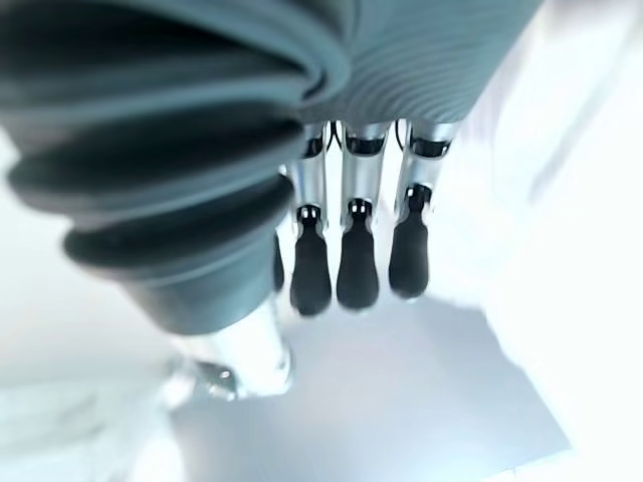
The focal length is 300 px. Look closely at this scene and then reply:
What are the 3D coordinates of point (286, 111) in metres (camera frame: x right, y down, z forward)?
(-0.006, -0.030, 0.065)

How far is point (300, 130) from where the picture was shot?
0.229 feet

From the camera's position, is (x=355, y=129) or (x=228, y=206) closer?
(x=228, y=206)

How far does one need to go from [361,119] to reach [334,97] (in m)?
0.014

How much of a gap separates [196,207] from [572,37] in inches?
12.70

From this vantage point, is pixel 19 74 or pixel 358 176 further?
pixel 358 176

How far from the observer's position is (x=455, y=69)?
0.250 ft

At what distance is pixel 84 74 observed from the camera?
43 mm

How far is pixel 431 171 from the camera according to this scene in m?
0.125

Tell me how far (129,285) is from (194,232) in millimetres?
23

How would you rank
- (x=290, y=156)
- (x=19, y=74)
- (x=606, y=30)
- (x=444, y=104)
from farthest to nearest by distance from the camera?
(x=606, y=30) > (x=444, y=104) > (x=290, y=156) > (x=19, y=74)

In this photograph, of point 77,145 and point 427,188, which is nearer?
point 77,145

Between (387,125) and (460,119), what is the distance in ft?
0.087

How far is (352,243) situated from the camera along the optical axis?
0.139 meters

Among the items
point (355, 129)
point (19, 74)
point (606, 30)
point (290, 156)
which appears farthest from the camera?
point (606, 30)

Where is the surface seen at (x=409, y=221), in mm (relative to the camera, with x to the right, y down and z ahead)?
(41, -14, 130)

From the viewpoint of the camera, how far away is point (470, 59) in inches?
2.90

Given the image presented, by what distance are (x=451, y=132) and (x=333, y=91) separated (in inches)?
2.60

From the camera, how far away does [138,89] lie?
0.152 feet

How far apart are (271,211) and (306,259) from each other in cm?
6.4

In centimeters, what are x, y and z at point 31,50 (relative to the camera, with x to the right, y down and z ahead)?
(-3.9, -2.8, 4.0)

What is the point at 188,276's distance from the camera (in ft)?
0.241

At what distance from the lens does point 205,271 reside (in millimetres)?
75
